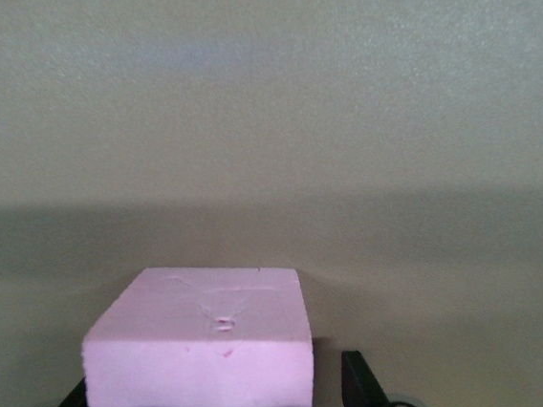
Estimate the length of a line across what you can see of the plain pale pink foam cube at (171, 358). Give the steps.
Real span ≈ 6.3 cm
Edges: (82, 358), (313, 358)
Apparent span = 313 − 82 = 231 px
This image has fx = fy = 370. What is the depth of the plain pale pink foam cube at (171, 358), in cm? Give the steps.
Distance = focal length × real span / apparent span = 370 × 6.3 / 231 = 10.1 cm
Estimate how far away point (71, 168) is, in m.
0.15
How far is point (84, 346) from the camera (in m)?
0.10
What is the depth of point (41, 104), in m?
0.14
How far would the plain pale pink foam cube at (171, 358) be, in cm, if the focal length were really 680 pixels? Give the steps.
Distance = focal length × real span / apparent span = 680 × 6.3 / 231 = 18.5 cm
